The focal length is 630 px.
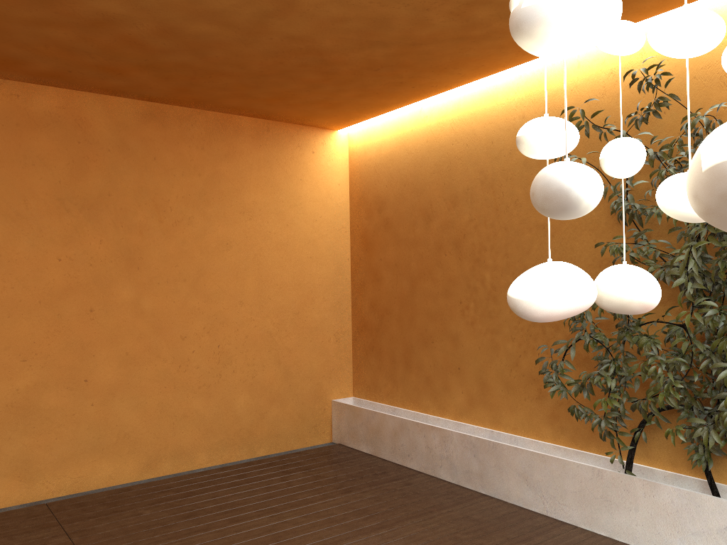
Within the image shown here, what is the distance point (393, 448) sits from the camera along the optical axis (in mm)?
5266

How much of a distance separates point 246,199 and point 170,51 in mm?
1744

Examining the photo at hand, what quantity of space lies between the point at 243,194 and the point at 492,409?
2764mm

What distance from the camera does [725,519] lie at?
315 cm

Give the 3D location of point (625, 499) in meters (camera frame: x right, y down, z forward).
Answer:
(1.49, 1.29, 3.59)

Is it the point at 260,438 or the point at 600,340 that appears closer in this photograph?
the point at 600,340

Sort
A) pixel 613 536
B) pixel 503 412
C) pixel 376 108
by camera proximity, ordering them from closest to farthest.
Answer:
1. pixel 613 536
2. pixel 503 412
3. pixel 376 108

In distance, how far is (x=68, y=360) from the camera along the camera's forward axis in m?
4.65

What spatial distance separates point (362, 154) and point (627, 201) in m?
2.80

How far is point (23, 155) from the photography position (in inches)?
177

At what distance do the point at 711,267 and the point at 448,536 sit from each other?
6.87ft

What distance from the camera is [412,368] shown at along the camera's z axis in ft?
17.9

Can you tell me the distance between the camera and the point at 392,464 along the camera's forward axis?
520cm

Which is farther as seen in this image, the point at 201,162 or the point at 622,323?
the point at 201,162

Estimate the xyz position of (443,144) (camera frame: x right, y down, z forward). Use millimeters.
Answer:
(650, -1042, 5121)

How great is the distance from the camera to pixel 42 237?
4.56 meters

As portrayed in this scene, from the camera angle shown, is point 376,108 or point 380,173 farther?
point 380,173

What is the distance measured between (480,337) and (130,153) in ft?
10.1

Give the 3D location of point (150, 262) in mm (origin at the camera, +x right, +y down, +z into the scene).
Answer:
(-1700, -82, 5016)

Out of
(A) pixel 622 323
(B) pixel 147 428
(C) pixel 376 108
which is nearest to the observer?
(A) pixel 622 323

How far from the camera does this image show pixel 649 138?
372 cm

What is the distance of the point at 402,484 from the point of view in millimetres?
4690

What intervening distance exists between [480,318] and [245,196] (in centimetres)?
230
